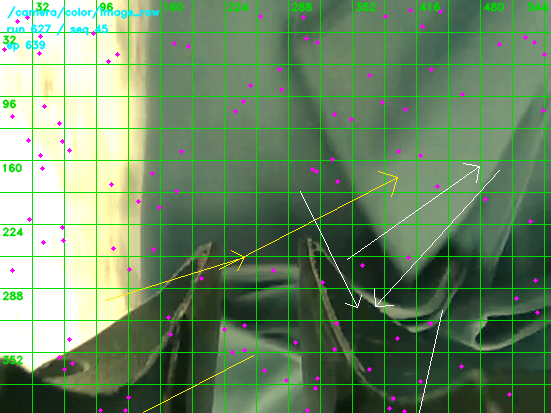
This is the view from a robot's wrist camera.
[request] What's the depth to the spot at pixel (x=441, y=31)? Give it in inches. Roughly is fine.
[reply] ~8 inches.
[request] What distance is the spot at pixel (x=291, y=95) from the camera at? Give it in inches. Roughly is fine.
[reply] ~8 inches.
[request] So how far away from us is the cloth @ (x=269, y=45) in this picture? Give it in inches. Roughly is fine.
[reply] ~7 inches.
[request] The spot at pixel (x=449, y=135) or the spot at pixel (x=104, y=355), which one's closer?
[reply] The spot at pixel (x=104, y=355).
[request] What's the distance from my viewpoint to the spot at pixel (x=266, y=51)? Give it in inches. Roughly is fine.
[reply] ~7 inches.
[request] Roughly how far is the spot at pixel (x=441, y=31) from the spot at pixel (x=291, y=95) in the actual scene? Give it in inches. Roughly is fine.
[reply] ~2 inches.
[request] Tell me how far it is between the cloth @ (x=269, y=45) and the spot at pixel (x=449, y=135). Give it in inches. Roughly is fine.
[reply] ~3 inches.
